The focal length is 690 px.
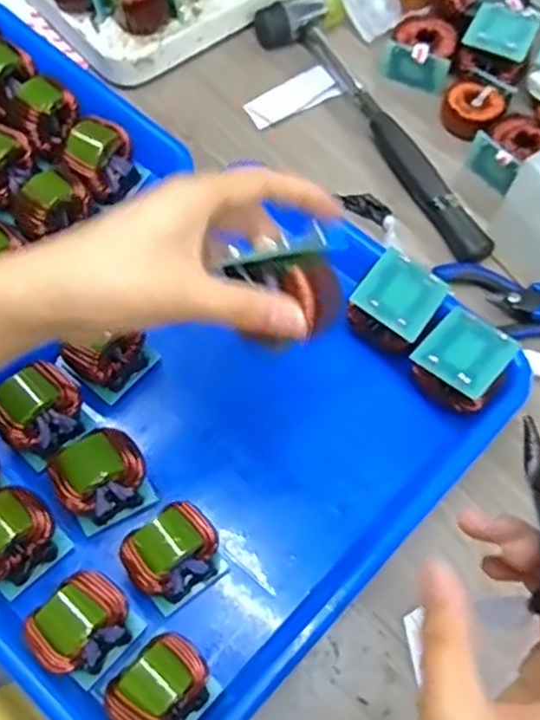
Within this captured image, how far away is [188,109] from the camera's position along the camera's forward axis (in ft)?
1.81

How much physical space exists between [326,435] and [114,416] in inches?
5.15

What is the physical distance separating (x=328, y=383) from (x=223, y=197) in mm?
173

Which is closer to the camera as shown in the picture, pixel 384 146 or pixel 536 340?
pixel 536 340

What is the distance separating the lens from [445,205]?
1.628ft

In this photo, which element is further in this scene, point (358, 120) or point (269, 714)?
point (358, 120)

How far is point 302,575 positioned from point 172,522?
0.283ft

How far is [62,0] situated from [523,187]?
14.52 inches

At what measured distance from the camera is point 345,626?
36.6 cm

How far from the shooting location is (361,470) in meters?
0.42

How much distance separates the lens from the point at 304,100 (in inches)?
22.07

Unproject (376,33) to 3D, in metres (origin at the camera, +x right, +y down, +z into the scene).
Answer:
(0.083, -0.255, 0.586)

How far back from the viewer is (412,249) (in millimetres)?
484

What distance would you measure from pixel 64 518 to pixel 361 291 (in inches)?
8.48

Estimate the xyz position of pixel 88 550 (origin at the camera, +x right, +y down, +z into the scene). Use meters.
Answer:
(-0.102, 0.108, 0.377)

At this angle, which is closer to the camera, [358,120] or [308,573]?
[308,573]

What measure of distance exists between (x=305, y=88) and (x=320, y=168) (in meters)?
0.07

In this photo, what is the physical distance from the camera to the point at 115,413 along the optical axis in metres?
0.42

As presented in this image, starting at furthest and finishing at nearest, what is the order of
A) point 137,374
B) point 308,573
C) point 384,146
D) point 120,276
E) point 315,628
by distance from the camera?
point 384,146 → point 137,374 → point 308,573 → point 315,628 → point 120,276

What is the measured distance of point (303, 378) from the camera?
44.9 cm

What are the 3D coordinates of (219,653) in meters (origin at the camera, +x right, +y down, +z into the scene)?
(-0.027, 0.156, 0.353)

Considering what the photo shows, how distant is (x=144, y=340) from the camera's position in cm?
43.3

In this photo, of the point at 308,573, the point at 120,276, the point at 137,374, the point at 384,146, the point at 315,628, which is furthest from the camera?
the point at 384,146
